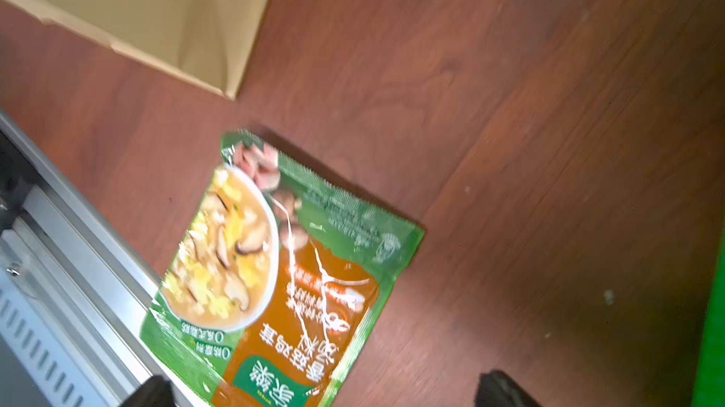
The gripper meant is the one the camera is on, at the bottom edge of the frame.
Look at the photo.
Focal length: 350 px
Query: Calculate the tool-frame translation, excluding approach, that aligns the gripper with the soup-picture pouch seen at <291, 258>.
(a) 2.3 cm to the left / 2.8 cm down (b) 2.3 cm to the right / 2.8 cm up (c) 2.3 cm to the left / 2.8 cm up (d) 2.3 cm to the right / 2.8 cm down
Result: (a) 2.3 cm to the left / 2.8 cm down
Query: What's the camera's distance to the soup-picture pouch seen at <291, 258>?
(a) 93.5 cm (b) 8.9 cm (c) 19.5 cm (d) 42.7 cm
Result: (c) 19.5 cm
